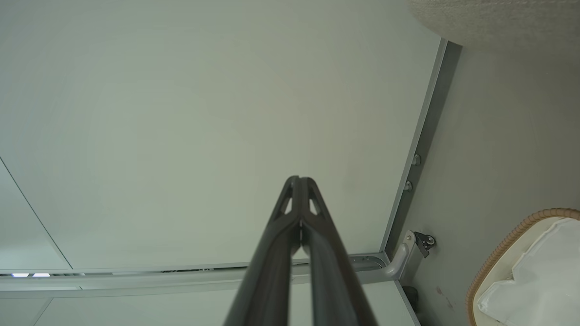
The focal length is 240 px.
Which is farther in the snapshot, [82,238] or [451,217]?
[82,238]

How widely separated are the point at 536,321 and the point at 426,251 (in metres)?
0.329

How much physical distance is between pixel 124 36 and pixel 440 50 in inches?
29.17

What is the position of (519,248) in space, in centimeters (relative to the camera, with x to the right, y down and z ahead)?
(34.3, 12.8, 33.9)

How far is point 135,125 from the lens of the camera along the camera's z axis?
609mm

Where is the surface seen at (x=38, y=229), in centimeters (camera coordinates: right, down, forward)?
(-79.7, 21.1, 72.5)

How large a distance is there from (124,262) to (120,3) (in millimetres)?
817

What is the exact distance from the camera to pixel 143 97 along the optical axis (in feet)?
1.904

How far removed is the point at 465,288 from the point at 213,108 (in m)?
0.805

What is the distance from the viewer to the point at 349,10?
1.730ft

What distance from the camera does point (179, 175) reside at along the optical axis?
691 mm

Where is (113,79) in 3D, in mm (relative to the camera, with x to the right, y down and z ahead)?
(-415, -198, 554)

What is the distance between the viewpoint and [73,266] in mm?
836

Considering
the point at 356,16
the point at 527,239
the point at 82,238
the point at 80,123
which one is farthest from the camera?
the point at 82,238

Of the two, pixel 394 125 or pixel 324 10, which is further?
pixel 394 125

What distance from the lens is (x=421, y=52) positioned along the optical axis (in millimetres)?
580

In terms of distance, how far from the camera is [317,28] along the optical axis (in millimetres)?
542

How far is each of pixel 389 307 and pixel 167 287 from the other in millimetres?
707

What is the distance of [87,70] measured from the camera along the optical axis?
1.766 ft

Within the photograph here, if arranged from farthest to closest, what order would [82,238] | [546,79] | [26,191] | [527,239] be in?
[82,238] → [26,191] → [546,79] → [527,239]

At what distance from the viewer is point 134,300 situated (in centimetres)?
72.5

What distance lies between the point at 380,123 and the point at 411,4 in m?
0.394

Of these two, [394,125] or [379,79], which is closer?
[379,79]
